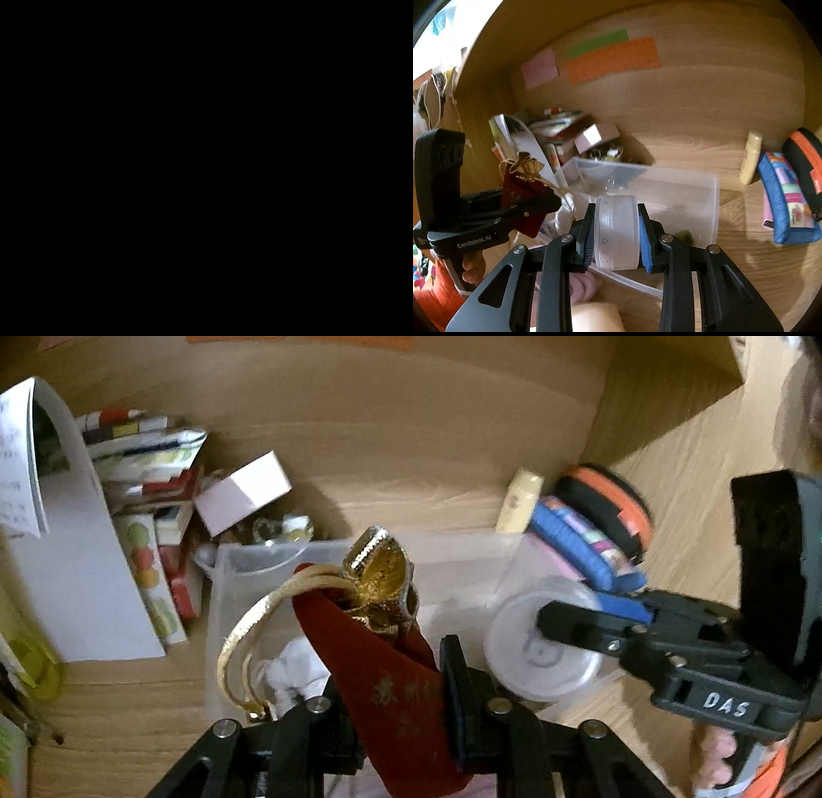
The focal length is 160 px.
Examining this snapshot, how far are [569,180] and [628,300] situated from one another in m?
0.232

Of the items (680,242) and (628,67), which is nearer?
(680,242)

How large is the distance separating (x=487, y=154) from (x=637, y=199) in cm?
44.7

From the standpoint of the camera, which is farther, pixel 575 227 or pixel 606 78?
pixel 606 78

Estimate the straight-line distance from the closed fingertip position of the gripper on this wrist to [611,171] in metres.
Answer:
0.145

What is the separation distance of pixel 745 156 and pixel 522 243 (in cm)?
45.1

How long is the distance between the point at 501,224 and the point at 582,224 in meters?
0.069

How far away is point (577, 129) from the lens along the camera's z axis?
335mm

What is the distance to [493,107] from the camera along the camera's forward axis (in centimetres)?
36.0

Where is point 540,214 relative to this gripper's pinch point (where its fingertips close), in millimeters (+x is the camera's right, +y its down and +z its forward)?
(-72, 6, 6)

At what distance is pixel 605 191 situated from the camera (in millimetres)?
319

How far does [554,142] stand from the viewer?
311 millimetres

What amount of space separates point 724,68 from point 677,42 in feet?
0.305

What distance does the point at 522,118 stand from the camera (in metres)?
0.428

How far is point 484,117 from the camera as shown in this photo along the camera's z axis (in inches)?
13.20

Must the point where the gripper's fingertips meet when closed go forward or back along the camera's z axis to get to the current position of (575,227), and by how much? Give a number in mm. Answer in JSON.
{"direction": "back", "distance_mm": 36}

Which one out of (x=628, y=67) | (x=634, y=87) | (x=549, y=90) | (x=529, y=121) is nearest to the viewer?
(x=628, y=67)

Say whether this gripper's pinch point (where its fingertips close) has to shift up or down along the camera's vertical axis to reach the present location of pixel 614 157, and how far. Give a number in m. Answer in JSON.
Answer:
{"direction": "up", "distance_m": 0.061}

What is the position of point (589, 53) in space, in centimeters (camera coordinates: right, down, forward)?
(-5.3, -24.4, 26.2)

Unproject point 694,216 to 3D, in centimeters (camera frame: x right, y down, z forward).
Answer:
(12.5, 7.4, 21.9)

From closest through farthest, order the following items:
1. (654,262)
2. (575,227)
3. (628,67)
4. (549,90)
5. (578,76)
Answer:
(654,262) → (575,227) → (628,67) → (578,76) → (549,90)

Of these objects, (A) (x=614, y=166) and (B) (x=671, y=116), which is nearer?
(A) (x=614, y=166)

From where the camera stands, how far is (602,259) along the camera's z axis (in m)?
0.097

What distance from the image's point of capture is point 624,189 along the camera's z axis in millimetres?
287

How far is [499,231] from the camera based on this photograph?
90 millimetres

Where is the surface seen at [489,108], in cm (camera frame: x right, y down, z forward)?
(-38.9, -19.0, 34.8)

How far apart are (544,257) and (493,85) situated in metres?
0.548
